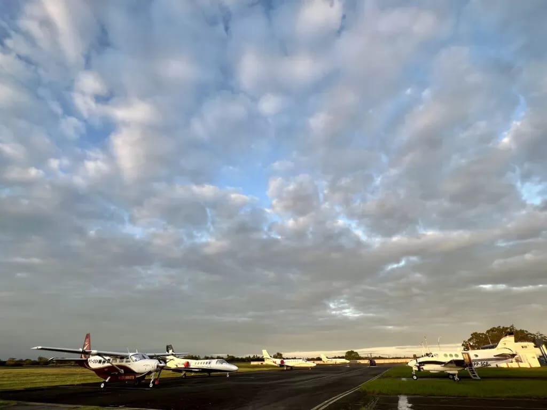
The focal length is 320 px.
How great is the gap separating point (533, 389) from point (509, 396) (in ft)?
13.2

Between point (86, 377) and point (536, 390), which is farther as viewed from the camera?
point (86, 377)

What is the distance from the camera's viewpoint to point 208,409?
700 inches

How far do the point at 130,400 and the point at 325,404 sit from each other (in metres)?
13.3

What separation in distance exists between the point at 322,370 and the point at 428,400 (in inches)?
2526

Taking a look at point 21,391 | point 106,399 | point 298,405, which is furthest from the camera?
point 21,391

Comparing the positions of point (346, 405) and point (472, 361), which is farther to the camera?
point (472, 361)

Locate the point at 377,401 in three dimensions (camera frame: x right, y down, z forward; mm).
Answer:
(6678, 12652, 20594)

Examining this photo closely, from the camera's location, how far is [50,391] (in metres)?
29.4

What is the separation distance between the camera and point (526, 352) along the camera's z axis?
7038 cm

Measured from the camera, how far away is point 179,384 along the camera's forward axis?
37.8 metres

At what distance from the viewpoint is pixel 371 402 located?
65.7ft

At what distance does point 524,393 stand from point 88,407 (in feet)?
91.2

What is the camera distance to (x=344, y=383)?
37.3 m

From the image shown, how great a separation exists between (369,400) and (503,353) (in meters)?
35.8

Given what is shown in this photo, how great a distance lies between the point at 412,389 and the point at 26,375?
193 ft

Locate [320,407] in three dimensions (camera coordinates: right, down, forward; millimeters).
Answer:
(2647, 11349, 17938)

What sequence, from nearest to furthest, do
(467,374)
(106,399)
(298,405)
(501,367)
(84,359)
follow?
(298,405) < (106,399) < (84,359) < (467,374) < (501,367)

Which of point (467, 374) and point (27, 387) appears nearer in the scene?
point (27, 387)

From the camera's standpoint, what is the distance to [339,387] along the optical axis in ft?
104

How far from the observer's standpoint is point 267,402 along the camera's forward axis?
20250mm

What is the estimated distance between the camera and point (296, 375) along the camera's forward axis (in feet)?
181

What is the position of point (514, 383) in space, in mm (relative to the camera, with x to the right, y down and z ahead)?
(21959, 16269, 29172)
